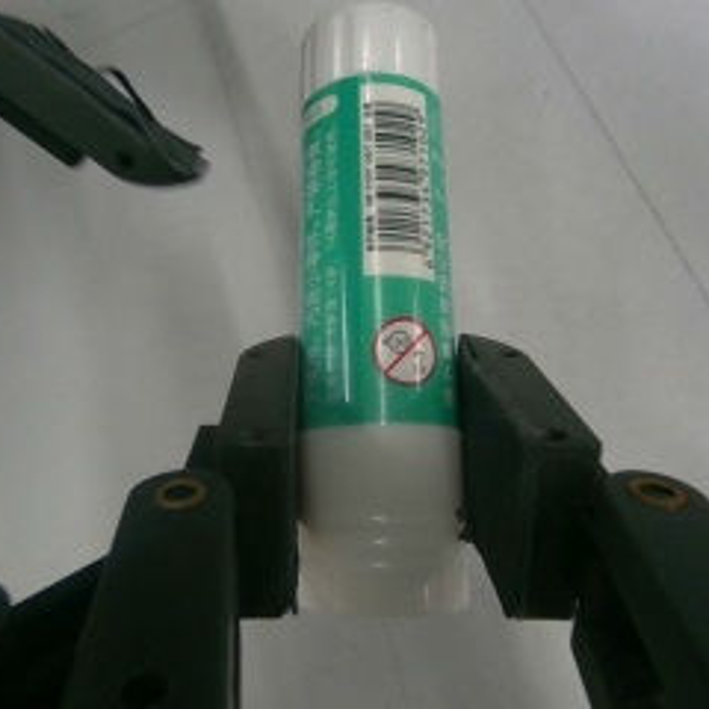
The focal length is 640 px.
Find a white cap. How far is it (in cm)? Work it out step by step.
Location: (370, 36)
Endpoints: (302, 51), (432, 45)
Apparent size = √((432 - 302)² + (51 - 45)²) = 130 px
Physical size ≈ 1.9 cm
Distance = focal length · physical size / apparent size = 640 · 1.9 / 130 = 9.4 cm
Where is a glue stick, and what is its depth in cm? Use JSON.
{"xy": [379, 438], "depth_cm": 7.9}
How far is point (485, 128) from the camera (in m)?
0.175
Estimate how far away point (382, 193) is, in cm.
8.6
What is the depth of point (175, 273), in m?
0.184
